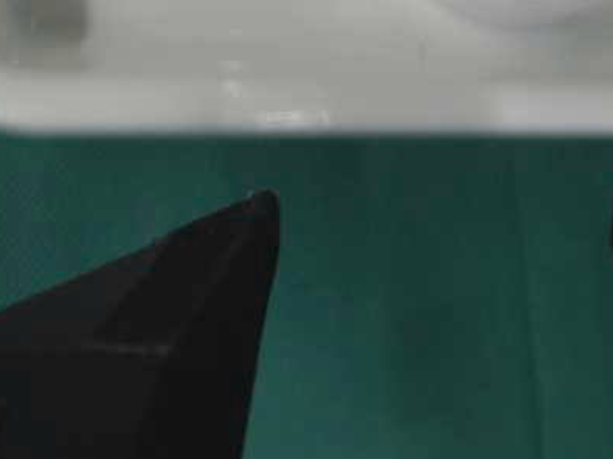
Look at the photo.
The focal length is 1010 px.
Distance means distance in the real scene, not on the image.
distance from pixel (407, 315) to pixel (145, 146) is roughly seven centimetres
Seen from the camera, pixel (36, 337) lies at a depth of nine centimetres.
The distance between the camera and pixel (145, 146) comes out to twenty-three centimetres.
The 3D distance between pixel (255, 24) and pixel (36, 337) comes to fifteen centimetres.
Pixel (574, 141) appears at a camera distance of twenty-five centimetres.
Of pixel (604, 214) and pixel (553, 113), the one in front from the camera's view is pixel (553, 113).
